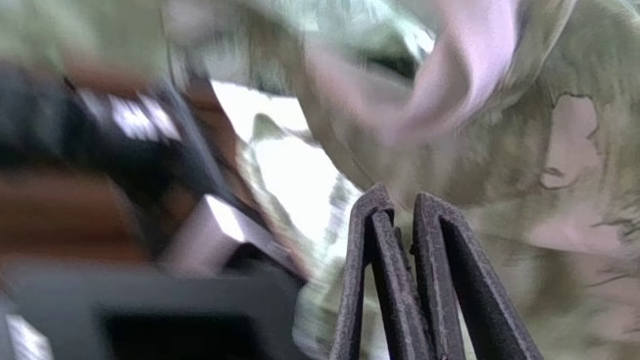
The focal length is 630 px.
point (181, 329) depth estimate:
48.0 centimetres
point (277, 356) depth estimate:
48.1 centimetres
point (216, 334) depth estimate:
50.3 centimetres
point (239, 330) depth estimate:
50.7 centimetres
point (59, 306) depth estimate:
41.9 centimetres
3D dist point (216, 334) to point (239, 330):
1.9 centimetres
